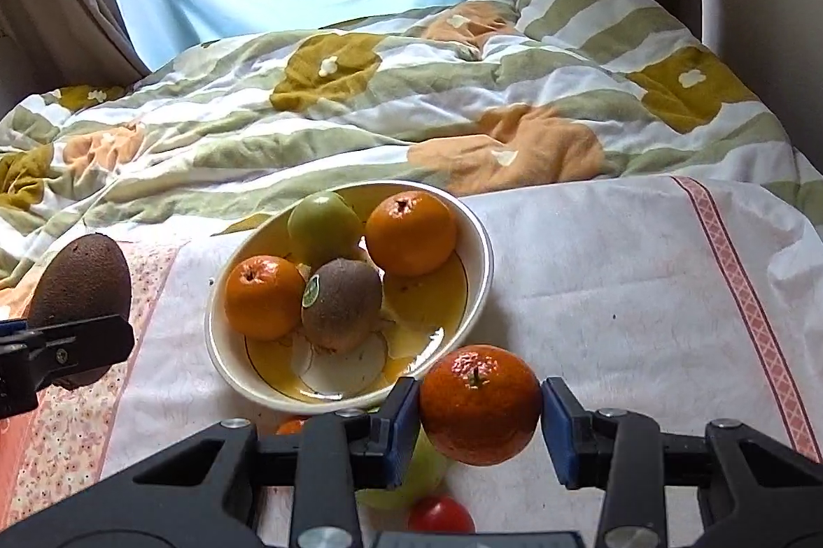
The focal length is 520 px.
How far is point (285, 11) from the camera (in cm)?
140.7
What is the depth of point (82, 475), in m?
0.28
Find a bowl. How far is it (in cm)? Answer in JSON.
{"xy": [229, 355], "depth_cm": 31.3}
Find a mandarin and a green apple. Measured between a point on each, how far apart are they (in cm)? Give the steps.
Mandarin: at (412, 228), depth: about 33.9 cm
Green apple: at (327, 228), depth: about 35.7 cm
Difference across the image: about 6.3 cm
Depth difference = 35.7 - 33.9 = 1.8 cm
Distance = sqrt(difference across the image^2 + depth difference^2) = sqrt(6.3^2 + 1.8^2) = 6.6 cm
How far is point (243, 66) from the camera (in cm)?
110.0
